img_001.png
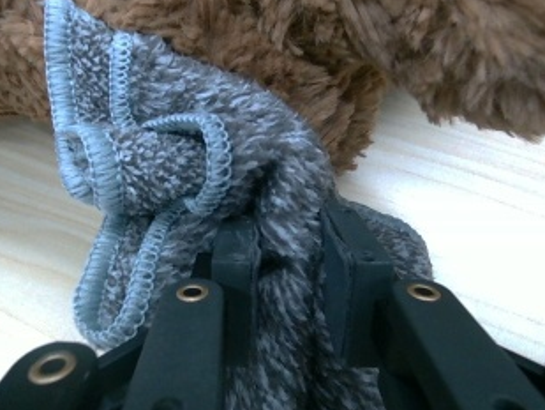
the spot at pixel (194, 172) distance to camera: 9 cm
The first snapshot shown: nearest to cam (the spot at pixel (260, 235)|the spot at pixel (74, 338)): the spot at pixel (260, 235)
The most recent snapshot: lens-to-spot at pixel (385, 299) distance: 7 cm
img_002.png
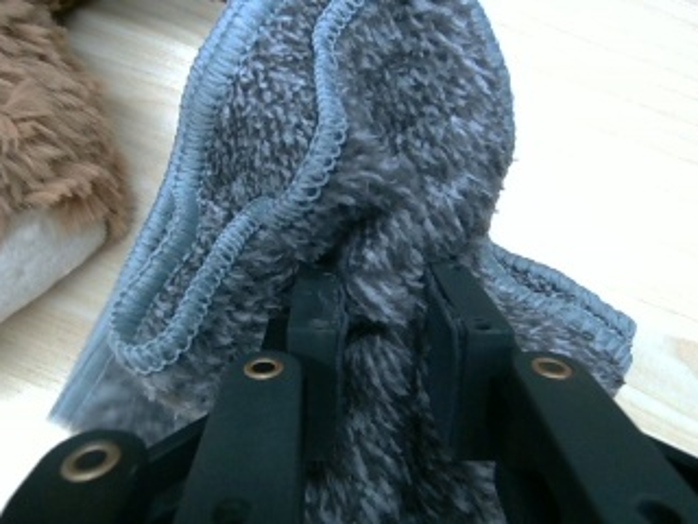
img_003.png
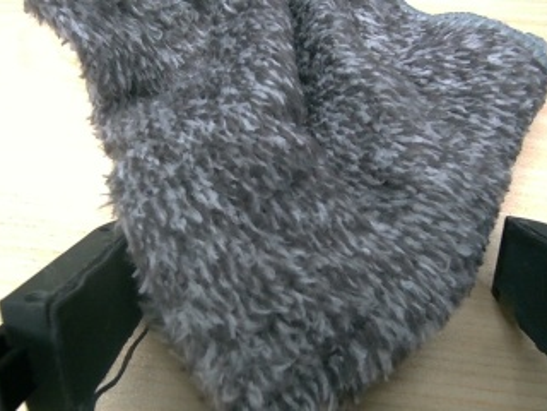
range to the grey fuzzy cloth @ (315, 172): 8 cm
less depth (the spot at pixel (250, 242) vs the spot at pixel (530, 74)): the spot at pixel (250, 242)
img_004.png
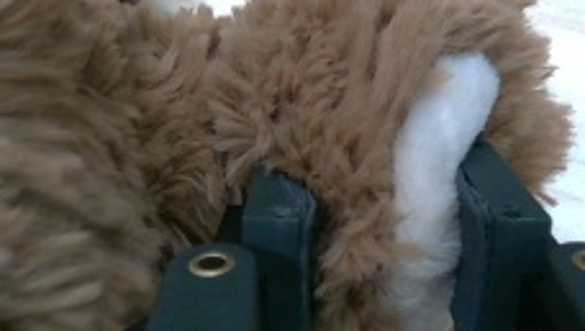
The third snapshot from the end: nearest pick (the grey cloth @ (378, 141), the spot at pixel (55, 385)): the grey cloth @ (378, 141)
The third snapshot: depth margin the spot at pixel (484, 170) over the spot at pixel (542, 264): 2 cm
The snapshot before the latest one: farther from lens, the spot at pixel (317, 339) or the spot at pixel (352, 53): the spot at pixel (352, 53)
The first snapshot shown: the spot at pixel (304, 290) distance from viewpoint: 9 cm
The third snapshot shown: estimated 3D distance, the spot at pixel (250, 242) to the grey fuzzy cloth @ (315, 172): 2 cm
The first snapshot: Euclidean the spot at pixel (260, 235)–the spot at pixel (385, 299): 3 cm
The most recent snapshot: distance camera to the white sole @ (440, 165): 8 cm
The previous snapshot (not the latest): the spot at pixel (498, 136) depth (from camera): 10 cm
